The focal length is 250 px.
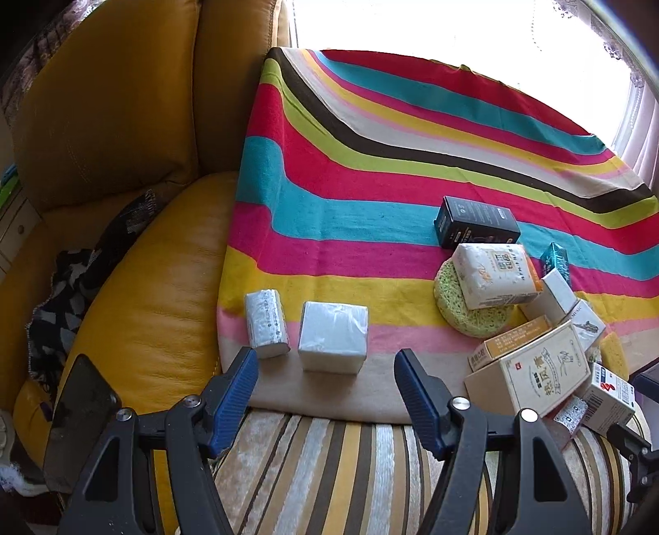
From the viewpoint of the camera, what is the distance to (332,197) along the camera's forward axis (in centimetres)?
27.7

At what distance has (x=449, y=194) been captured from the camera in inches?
11.16

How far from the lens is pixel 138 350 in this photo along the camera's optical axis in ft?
0.50

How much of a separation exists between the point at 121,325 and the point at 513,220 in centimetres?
38.0

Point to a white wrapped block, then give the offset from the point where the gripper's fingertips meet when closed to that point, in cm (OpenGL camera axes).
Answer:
[333,337], offset (0.5, 0.5, -1.4)

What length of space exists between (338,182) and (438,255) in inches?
5.83

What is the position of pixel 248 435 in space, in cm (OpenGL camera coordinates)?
(-5.2, -10.2, -14.6)

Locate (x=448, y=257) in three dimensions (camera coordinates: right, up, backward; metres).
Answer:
(0.121, 0.027, -0.227)

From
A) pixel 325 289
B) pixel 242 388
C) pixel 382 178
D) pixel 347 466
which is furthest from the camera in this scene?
pixel 382 178

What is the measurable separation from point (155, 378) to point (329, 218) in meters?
0.22

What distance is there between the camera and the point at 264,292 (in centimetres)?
18.4

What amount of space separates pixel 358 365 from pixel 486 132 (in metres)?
0.57

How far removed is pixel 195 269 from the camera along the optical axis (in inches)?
8.20

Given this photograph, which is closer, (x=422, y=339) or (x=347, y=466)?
(x=347, y=466)

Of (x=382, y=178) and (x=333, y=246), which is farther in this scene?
(x=382, y=178)

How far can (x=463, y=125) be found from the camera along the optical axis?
405mm

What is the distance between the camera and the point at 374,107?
38.0 cm

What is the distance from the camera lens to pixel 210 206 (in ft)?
0.84
